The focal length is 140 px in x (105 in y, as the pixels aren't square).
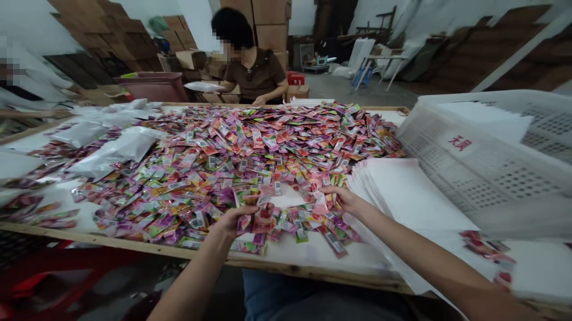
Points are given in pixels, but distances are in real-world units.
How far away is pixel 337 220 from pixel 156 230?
52.4 centimetres

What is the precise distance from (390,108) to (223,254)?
1.389 m

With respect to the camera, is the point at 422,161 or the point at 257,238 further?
the point at 422,161

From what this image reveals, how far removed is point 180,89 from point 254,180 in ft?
6.402

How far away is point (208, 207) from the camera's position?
42.3cm

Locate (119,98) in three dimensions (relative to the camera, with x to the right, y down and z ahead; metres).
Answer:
(-1.690, -0.862, 1.459)

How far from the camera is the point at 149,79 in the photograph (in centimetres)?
143.8

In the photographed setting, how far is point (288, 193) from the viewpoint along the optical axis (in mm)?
510

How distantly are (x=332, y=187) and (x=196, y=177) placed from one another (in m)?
0.418

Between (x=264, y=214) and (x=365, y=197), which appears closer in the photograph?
(x=264, y=214)

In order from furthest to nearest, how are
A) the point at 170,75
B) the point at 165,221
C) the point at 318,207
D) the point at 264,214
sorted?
the point at 170,75
the point at 165,221
the point at 318,207
the point at 264,214

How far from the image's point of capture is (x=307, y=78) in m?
4.675

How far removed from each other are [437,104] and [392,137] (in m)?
0.193

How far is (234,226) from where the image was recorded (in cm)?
27.0

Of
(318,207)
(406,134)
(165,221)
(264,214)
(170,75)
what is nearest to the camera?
(264,214)

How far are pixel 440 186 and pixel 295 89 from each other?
277.5 cm

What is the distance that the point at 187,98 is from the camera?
179.1cm

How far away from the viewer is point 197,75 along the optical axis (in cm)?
242.7

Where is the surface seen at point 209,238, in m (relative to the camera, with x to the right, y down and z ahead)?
(-0.136, 0.194, 0.266)

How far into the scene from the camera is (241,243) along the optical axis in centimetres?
38.7

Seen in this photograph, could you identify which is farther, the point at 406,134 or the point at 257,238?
the point at 406,134

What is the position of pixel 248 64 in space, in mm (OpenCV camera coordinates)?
(-230, -898, 978)

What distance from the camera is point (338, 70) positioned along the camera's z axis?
4.265m
